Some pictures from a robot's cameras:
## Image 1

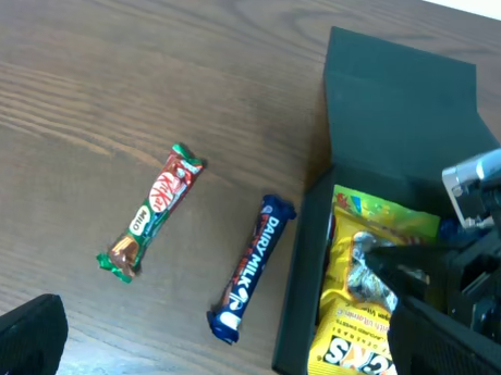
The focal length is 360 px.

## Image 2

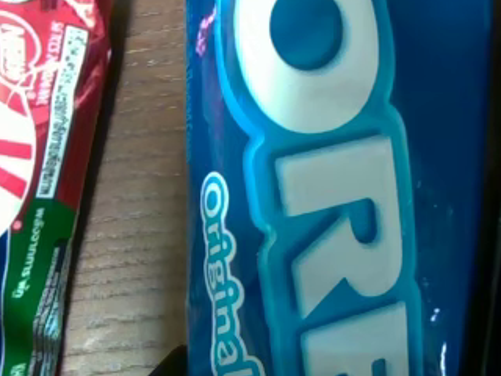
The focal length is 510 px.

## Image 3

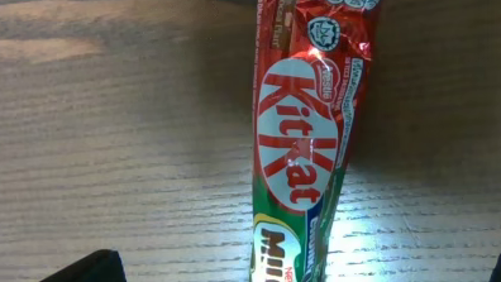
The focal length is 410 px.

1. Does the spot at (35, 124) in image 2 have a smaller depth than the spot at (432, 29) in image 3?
yes
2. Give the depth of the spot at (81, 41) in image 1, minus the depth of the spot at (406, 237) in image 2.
34.4 cm
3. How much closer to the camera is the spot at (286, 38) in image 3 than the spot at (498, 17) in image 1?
42.6 cm
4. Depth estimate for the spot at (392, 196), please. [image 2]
6.6 cm
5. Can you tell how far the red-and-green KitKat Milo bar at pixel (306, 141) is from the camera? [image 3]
10.7 cm
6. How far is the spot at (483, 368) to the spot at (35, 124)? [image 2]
9.3 cm
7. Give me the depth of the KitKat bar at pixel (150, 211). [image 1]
32.6 cm
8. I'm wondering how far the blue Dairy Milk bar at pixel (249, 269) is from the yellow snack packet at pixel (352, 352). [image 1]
10.7 cm
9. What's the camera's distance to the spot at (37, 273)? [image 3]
17.1 cm
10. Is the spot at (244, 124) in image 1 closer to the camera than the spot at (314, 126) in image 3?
no
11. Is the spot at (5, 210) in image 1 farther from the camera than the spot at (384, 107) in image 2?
yes
